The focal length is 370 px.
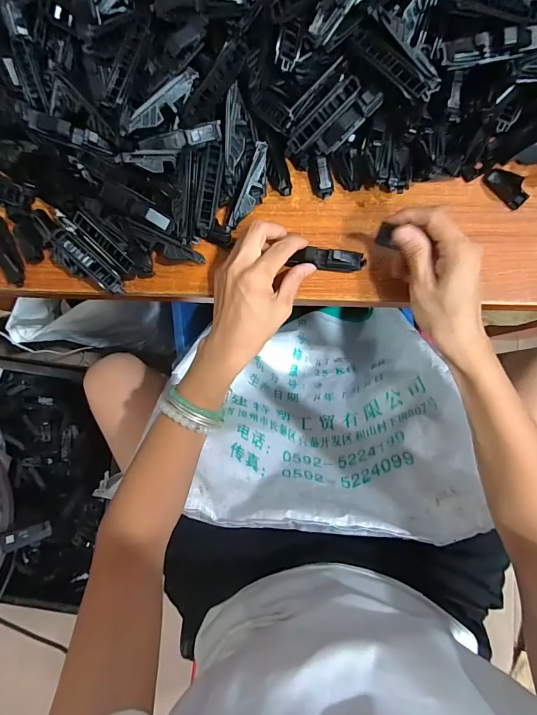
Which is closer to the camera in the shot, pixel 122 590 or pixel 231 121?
pixel 122 590

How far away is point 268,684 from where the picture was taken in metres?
0.222

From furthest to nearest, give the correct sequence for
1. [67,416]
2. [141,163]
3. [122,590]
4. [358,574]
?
[67,416], [358,574], [141,163], [122,590]

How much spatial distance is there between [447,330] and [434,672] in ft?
0.744

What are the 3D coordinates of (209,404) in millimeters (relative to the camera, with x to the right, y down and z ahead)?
(-53, 42, 337)

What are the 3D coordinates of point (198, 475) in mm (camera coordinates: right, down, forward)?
(-81, 137, 436)

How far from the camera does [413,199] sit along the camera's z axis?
35.7cm

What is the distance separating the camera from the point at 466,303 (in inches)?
11.32

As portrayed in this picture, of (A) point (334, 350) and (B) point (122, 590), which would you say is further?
(A) point (334, 350)

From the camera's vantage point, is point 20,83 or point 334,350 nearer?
point 20,83

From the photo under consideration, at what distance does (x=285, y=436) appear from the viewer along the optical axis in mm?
571

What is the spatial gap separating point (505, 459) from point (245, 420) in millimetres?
326

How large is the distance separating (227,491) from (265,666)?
21.8cm

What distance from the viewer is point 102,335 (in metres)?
0.797

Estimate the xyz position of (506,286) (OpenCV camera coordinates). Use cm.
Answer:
(21.9, -6.5, 34.4)

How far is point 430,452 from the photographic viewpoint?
0.465 meters

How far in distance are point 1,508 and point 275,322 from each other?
601mm

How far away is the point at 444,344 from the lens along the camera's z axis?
29.9 cm

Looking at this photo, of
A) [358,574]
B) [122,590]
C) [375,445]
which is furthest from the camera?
[375,445]

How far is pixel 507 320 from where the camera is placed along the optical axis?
23.03 inches

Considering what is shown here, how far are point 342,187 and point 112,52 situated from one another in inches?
8.68

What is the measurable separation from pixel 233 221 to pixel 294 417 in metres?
0.367

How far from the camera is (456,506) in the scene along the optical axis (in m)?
0.407
